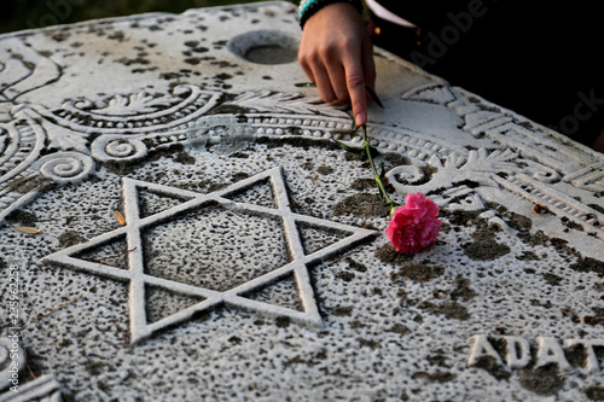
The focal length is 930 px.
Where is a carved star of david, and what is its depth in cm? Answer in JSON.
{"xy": [197, 291], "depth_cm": 83.8}
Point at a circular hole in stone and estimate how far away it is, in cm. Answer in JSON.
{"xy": [265, 47], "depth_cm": 126.5}
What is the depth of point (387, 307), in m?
0.828
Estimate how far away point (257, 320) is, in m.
0.818
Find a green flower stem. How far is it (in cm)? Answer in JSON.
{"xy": [377, 174], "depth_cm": 95.6}
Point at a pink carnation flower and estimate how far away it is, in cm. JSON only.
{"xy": [414, 225], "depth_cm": 85.5}
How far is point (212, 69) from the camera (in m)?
1.174
